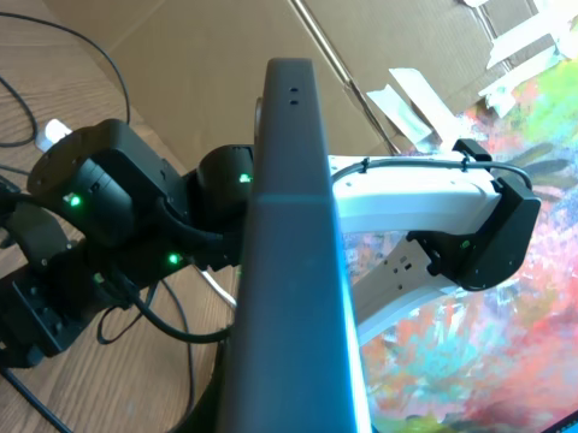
At what distance from the camera does the spot at 574,359 appear? Reply in plain English. Around 125.2cm.
Let me know the depth of the spot at 151,283. Reply in plain English. 28.5cm, roughly.
Quick one: the spot at 402,381 nearer the lens than the spot at 464,132? No
Is the spot at 553,321 less than 60cm from the camera? No
Depth of the spot at 576,366 minus depth of the spot at 454,129? Reply in plain English. Close to 31.2cm.
